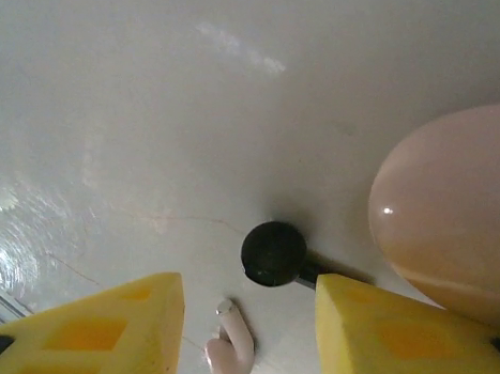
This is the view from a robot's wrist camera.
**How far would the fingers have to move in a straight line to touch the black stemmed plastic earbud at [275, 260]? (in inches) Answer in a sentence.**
The straight-line distance between the gripper tips and the black stemmed plastic earbud at [275, 260] is 0.4 in.

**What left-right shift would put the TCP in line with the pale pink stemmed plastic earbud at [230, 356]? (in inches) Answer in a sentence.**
The side-to-side move that centers the gripper on the pale pink stemmed plastic earbud at [230, 356] is 0.2 in to the left.

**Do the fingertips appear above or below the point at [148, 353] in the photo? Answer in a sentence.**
The fingertips appear above the point at [148, 353] in the photo.

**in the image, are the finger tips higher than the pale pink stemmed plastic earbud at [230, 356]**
Yes.

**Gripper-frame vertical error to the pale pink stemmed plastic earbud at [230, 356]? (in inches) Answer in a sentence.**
The gripper's vertical error to the pale pink stemmed plastic earbud at [230, 356], expressed in its own frame, is 2.0 in down.

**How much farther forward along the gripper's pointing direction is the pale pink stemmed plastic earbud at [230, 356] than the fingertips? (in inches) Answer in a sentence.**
In the gripper's forward direction, the gap from the tips to the pale pink stemmed plastic earbud at [230, 356] measures 0.8 in.

